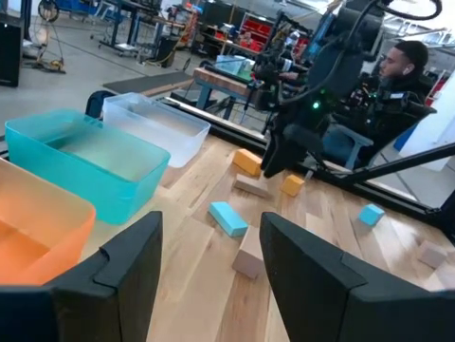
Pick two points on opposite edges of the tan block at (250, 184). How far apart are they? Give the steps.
Real size ~ 6.2 cm
Opposite edges: (236, 179), (267, 190)
Size in pixels = sqrt((267 - 236)**2 + (190 - 179)**2) = 33 px
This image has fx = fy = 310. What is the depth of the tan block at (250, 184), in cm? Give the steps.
Depth = focal length * real size / size in pixels = 310 * 6.2 / 33 = 58.2 cm
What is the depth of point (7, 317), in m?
0.04
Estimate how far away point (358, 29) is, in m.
0.42
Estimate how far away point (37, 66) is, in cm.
389.8
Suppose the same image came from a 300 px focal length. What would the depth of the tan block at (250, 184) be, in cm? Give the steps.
Depth = focal length * real size / size in pixels = 300 * 6.2 / 33 = 56.4 cm
